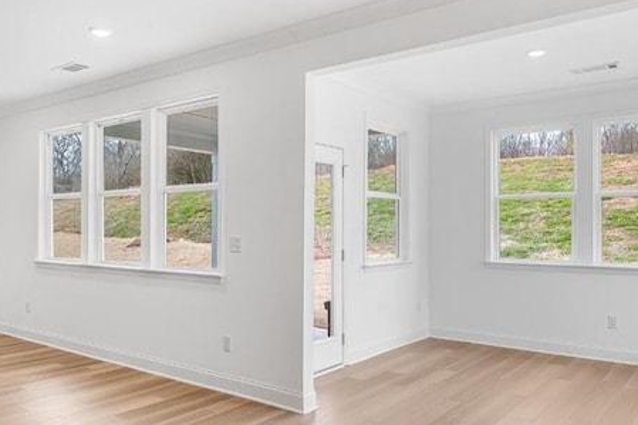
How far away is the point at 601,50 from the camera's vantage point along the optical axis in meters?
4.46

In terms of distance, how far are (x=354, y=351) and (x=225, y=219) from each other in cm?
195

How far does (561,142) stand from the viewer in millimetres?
5882

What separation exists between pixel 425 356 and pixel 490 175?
6.95ft

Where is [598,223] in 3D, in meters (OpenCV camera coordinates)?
(2.78, 0.11, 5.62)

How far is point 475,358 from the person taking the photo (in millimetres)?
5557

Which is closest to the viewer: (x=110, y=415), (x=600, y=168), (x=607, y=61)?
(x=110, y=415)

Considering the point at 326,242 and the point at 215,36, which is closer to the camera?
the point at 215,36

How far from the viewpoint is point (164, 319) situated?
4868mm

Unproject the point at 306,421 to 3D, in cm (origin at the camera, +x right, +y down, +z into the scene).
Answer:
(-9, 140, 376)

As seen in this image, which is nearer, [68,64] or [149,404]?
[149,404]

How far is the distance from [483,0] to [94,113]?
394 cm

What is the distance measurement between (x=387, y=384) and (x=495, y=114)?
10.7 feet

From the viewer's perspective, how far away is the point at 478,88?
5731 mm

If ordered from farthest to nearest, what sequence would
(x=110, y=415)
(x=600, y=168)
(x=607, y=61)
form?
1. (x=600, y=168)
2. (x=607, y=61)
3. (x=110, y=415)

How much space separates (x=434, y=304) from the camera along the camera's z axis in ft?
21.9

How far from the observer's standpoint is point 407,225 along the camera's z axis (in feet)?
20.5

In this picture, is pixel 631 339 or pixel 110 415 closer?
pixel 110 415

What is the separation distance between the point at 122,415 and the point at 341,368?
2.06 m

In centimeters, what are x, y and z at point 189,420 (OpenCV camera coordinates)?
(-87, 140, 375)

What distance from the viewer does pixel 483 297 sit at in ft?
20.6

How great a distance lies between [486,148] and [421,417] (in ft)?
11.2

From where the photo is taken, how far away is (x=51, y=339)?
19.5ft
